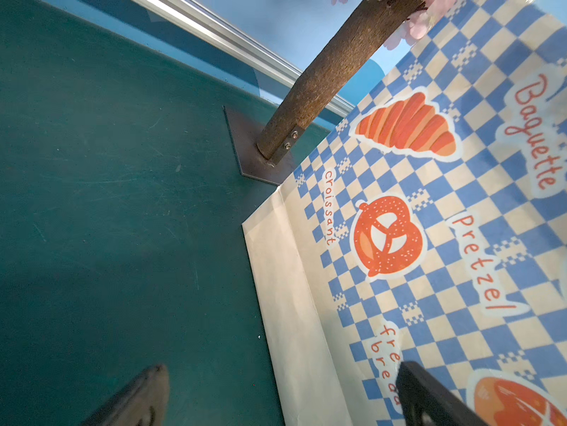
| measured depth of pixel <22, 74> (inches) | 8.8 |
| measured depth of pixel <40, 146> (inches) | 7.9 |
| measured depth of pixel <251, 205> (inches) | 12.7 |
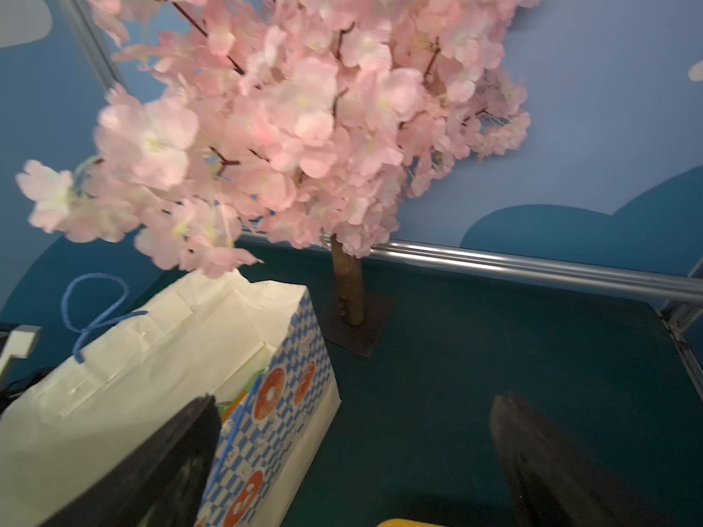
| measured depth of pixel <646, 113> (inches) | 16.2 |
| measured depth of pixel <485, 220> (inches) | 23.6 |
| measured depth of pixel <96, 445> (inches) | 13.0 |
